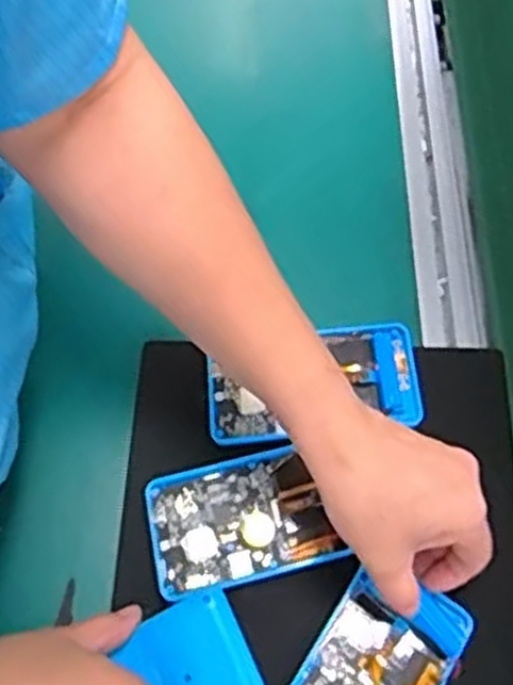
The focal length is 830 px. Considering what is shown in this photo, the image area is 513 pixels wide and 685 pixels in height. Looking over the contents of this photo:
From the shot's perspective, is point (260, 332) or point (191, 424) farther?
point (191, 424)

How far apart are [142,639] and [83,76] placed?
1.012 feet

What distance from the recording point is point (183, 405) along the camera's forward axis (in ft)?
1.87

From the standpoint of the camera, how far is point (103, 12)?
0.34m

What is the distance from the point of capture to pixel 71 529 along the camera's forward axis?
56.4cm

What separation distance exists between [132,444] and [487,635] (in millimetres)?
244

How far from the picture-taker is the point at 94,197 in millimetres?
385

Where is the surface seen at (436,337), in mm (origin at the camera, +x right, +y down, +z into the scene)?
(130, -6, 602)

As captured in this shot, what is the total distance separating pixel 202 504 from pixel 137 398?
0.09m

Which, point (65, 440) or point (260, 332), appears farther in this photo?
point (65, 440)

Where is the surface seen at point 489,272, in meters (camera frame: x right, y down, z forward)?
(0.174, -0.054, 0.615)

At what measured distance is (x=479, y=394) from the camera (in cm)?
56.9

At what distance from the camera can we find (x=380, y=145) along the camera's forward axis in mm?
664

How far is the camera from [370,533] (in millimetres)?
434

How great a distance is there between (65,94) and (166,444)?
0.27 m

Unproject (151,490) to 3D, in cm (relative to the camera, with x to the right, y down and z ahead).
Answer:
(-6.5, 8.8, 54.8)

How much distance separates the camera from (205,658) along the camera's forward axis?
0.49 m

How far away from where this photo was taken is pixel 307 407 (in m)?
0.42

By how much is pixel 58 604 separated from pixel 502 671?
266 millimetres

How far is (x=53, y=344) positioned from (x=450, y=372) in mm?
277
